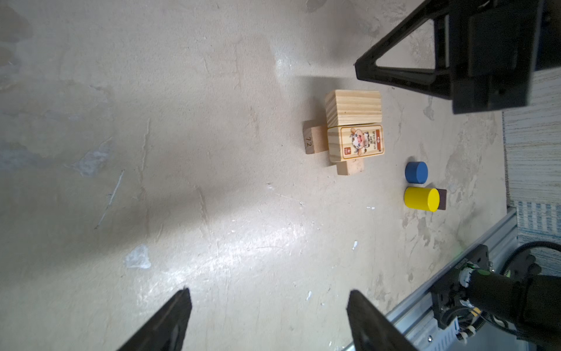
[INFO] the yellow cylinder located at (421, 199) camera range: 26.8 cm
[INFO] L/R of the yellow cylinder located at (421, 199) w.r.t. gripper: right
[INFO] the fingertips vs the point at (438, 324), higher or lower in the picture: higher
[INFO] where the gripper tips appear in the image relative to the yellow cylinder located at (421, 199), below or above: below
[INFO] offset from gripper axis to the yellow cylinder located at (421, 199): right by 21.1 cm; down by 6.7 cm
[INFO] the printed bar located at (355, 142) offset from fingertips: right by 8.1 cm; up by 2.7 cm; forward by 10.9 cm
